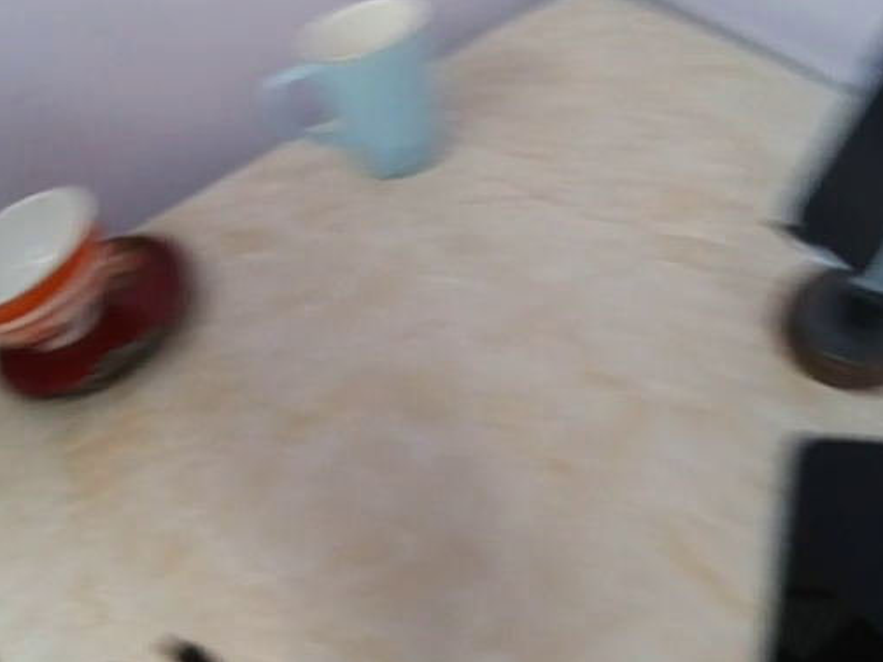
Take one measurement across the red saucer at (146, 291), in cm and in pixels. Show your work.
True span ≈ 14.7 cm
Opposite edges: (29, 396), (176, 251)
Span in the image = √((176 − 29)² + (396 − 251)²) = 206 px
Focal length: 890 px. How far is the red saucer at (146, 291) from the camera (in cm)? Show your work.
Depth = focal length × true span ÷ span in the image = 890 × 14.7 ÷ 206 = 63.5 cm
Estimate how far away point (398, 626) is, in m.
0.407
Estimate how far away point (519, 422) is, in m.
0.470
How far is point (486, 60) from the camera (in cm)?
74.3
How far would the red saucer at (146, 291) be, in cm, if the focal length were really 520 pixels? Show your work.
Depth = focal length × true span ÷ span in the image = 520 × 14.7 ÷ 206 = 37.1 cm
